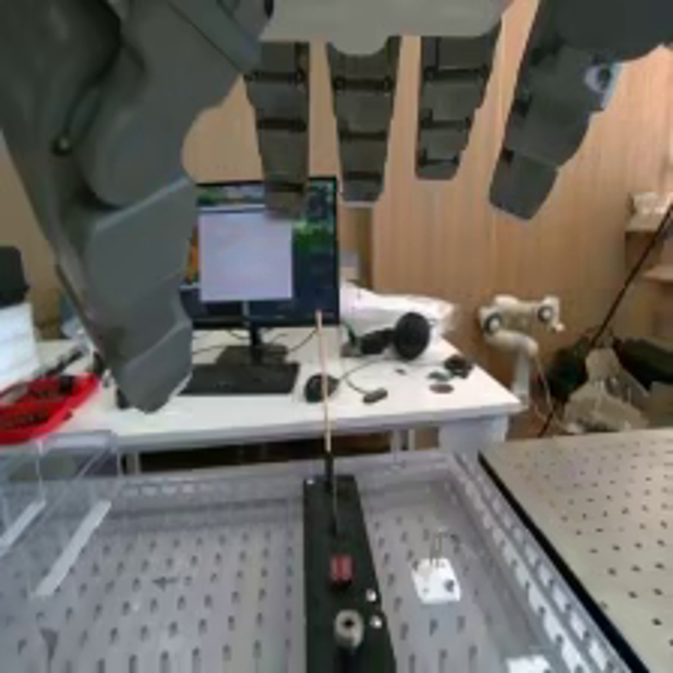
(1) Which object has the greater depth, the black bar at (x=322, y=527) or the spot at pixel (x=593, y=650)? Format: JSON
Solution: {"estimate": "black bar at (x=322, y=527)"}
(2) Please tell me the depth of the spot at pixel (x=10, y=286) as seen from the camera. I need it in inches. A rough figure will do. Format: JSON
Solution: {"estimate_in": 50}
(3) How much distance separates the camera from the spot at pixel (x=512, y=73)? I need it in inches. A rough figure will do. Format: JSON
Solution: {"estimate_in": 104}
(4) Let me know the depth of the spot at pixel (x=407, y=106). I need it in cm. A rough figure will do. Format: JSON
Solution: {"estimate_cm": 260}
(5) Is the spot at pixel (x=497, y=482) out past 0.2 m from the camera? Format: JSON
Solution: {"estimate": true}
